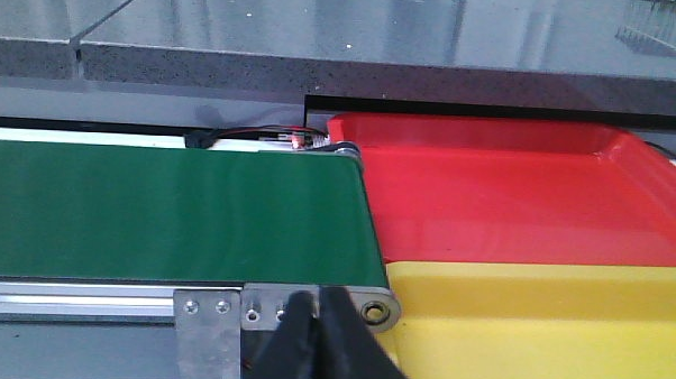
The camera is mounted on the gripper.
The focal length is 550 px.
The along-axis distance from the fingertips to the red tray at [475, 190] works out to 39.3 centimetres.
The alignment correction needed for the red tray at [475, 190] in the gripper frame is 15.4 centimetres right and 12.1 centimetres down.
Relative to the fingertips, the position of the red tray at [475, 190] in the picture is higher.
